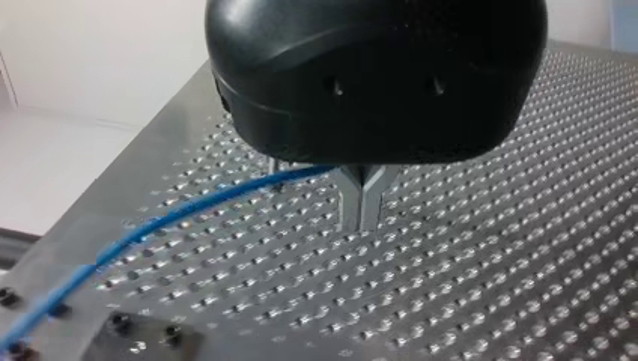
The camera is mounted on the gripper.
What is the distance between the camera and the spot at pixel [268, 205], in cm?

around 36.2 centimeters

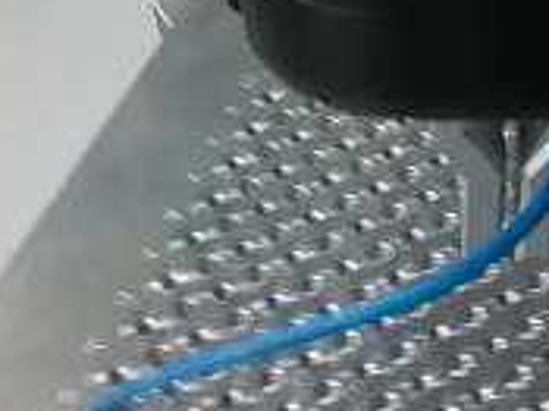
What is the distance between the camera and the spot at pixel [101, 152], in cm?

around 40.7 centimeters

